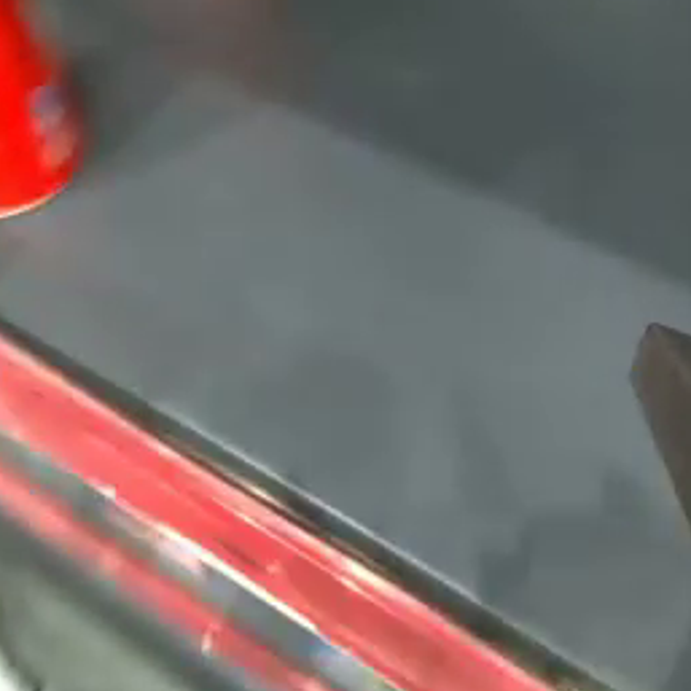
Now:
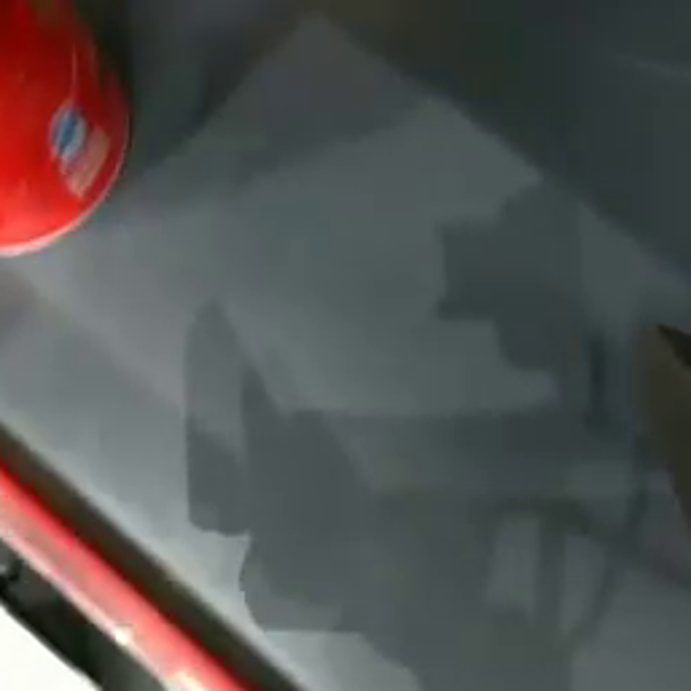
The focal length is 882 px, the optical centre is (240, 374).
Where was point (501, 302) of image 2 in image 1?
[345, 212]
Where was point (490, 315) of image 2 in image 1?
[339, 221]
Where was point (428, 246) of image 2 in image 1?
[293, 185]
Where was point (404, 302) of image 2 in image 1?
[279, 220]
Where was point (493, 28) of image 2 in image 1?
[322, 60]
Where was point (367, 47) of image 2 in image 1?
[241, 80]
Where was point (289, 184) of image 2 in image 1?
[195, 161]
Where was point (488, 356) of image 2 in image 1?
[340, 245]
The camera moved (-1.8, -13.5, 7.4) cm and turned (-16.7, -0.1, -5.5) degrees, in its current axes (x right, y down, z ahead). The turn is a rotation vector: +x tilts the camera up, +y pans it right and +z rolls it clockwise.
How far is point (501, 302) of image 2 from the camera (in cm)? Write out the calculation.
In image 1: (345, 212)
Lens distortion: small
Without the rotation = (345, 212) rotated by (16.7, 0.1, 5.5) degrees = (387, -64)
Parallax in y = -64 - 302 = -366 px
Pixels from centre = -64 - 374 = -438 px
Depth = (focal length * move down - pixels from centre * move ahead) / parallax = (882 * (-13.5) - (-438) * 7.4) / (-366) = (-11907 - (-3241.2)) / (-366) = -8665.8 / (-366) = 23.7 cm
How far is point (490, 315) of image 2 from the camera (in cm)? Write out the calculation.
In image 1: (339, 221)
Lens distortion: small
Without the rotation = (339, 221) rotated by (16.7, 0.1, 5.5) degrees = (379, -54)
Parallax in y = -54 - 315 = -369 px
Pixels from centre = -54 - 374 = -428 px
Depth = (focal length * move down - pixels from centre * move ahead) / parallax = (882 * (-13.5) - (-428) * 7.4) / (-369) = (-11907 - (-3167.2)) / (-369) = -8739.8 / (-369) = 23.7 cm
